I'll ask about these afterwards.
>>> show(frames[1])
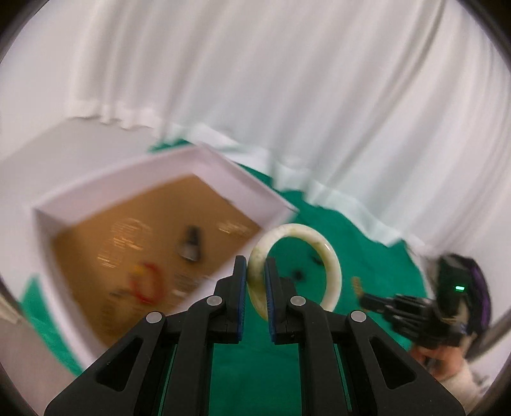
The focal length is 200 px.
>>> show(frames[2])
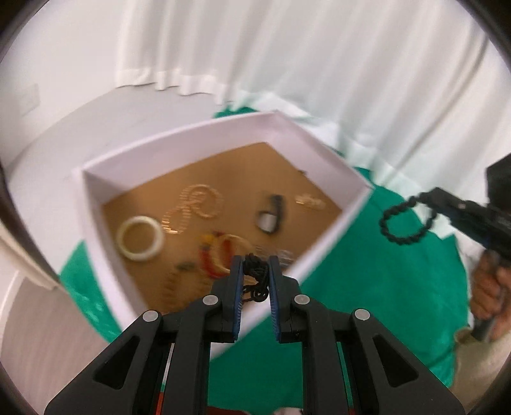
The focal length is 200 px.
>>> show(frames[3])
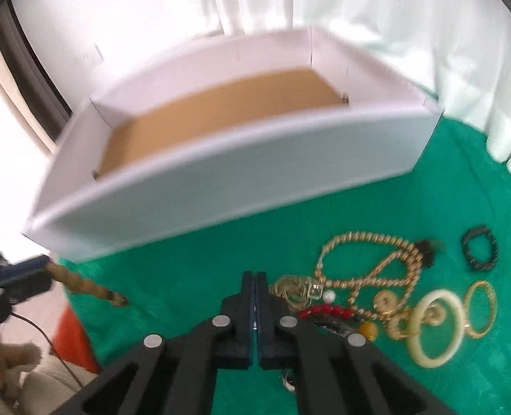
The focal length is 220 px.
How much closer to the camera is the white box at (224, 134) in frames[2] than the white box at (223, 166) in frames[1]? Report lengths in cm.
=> 10.2
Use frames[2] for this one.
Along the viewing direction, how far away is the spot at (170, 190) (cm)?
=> 34.5
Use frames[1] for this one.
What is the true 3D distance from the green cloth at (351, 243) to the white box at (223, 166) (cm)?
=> 49.7
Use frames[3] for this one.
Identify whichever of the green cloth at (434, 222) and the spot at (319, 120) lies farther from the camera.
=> green cloth at (434, 222)
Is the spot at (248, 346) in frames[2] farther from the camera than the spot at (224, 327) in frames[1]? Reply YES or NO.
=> YES
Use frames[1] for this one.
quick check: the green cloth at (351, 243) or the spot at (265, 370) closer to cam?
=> spot at (265, 370)
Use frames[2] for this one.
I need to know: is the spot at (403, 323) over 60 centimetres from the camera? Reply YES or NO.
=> NO
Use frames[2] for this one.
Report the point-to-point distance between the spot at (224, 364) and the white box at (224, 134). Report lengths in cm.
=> 42.1
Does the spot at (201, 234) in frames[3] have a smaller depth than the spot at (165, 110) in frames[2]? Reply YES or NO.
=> YES
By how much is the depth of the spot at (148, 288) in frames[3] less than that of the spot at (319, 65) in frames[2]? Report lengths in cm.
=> 26.8
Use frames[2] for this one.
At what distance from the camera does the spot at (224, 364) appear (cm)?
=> 19.9
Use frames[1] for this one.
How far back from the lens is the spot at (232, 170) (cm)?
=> 49.4
